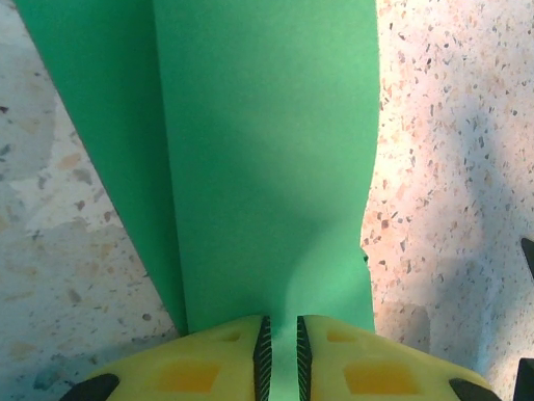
1. If we only count the gripper's forward direction, how far is the green paper at (267, 20) from the fingertips?
2.0 cm
2. For a straight-on approach to the green paper at (267, 20), what lateral and vertical repositioning does the gripper need first?
0.4 cm to the left, then 6.6 cm up
